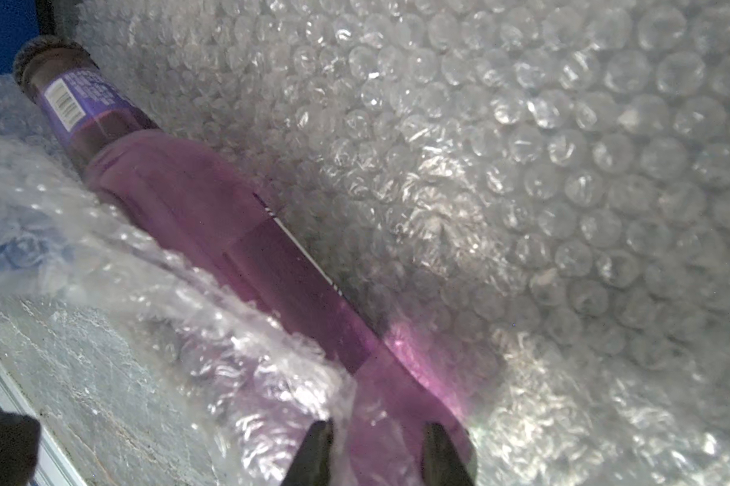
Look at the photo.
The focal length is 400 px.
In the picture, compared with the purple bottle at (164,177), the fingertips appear lower.
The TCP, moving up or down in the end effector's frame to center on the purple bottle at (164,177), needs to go 0.04 meters up.
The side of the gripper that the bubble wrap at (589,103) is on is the right.
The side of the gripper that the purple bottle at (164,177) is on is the left.
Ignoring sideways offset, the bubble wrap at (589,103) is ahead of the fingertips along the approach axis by 0.04 meters.
